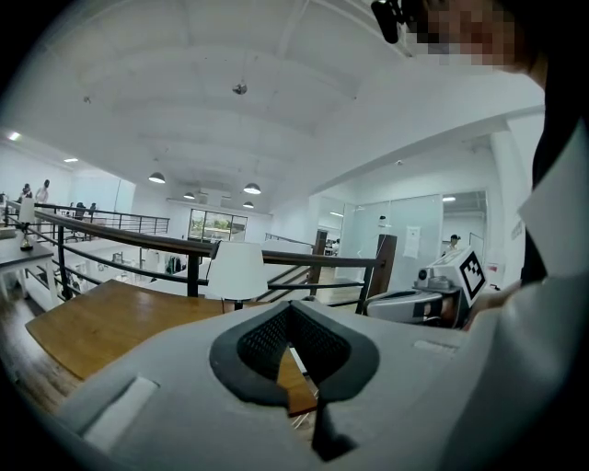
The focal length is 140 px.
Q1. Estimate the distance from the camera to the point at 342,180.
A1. The picture puts the point at 342,180 at a depth of 2.26 m.

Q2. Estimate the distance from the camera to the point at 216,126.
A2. The picture puts the point at 216,126 at a depth of 2.77 m.

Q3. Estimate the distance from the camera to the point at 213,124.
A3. The picture puts the point at 213,124 at a depth of 2.70 m.

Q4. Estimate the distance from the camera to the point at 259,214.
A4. The picture puts the point at 259,214 at a depth of 5.88 m.

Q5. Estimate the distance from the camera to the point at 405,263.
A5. The picture puts the point at 405,263 at a depth of 2.56 m.

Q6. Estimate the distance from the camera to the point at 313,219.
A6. The picture puts the point at 313,219 at a depth of 3.59 m.

